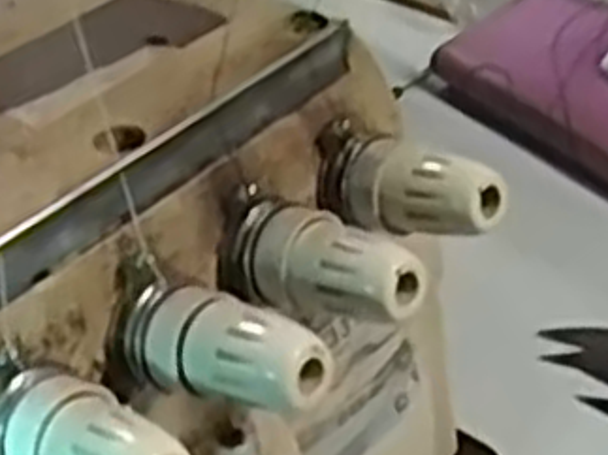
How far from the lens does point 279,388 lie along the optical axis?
24.3cm

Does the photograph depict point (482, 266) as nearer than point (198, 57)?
No

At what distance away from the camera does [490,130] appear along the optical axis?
591mm

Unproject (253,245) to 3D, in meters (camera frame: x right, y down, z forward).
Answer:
(-0.012, 0.004, 0.283)

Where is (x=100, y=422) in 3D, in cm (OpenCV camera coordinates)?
(-3.7, 3.6, 23.1)

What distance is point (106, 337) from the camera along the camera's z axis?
26.5 cm

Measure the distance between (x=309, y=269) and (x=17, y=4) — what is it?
0.433 feet

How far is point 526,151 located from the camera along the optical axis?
22.78 inches

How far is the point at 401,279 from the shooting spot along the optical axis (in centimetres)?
26.3

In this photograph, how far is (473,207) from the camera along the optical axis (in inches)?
11.08

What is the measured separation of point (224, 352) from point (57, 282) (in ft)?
0.126

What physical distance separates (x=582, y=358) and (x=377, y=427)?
0.137m

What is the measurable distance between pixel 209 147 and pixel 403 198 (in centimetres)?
4.6

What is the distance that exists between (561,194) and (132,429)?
0.356 metres

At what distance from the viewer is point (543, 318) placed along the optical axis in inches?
19.65

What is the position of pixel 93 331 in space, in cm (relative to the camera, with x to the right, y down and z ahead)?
(-4.4, 2.2, 26.2)

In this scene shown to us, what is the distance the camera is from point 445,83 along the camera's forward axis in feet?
2.038

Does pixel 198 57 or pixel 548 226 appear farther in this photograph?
pixel 548 226

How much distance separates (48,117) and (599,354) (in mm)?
270

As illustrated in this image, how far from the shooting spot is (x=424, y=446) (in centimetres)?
40.5
